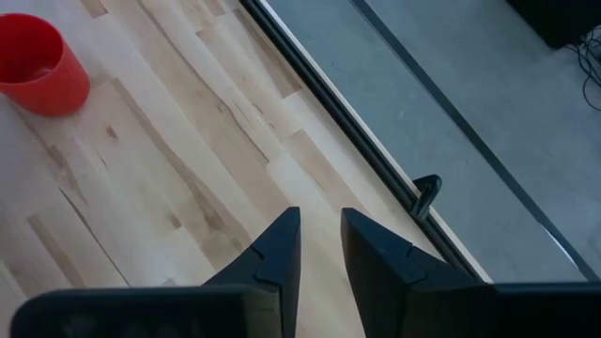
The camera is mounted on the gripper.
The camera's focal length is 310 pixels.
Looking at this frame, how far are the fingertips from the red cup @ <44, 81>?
Around 363 mm

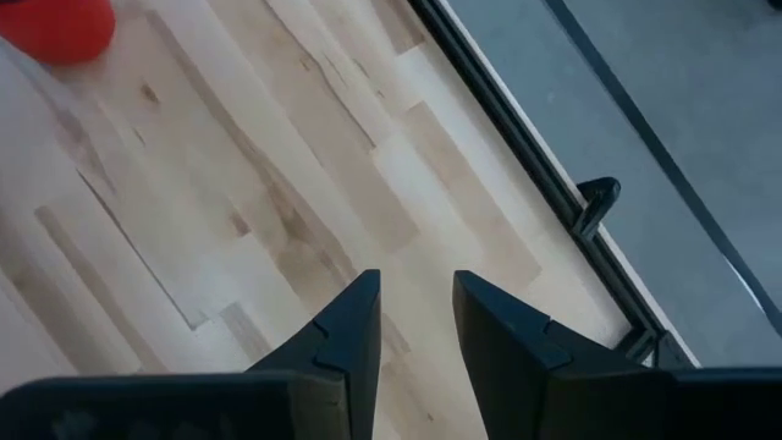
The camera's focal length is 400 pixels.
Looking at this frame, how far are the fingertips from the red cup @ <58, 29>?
Around 360 mm

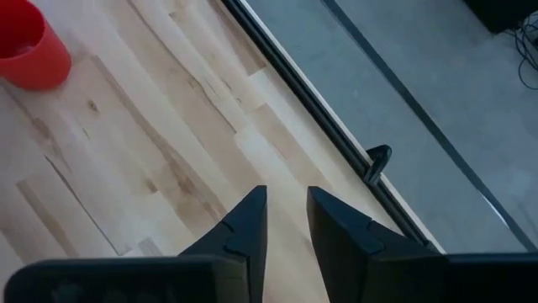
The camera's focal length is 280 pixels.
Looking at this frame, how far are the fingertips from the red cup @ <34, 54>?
Around 367 mm

